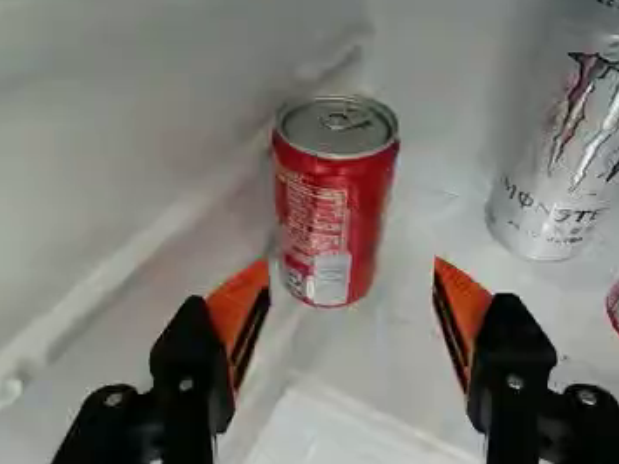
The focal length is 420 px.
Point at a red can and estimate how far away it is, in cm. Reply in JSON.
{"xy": [335, 204], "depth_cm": 17.7}
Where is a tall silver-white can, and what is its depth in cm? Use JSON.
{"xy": [602, 124], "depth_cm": 19.5}
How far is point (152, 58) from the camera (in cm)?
12.9
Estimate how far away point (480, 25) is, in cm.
25.7
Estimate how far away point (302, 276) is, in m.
0.21
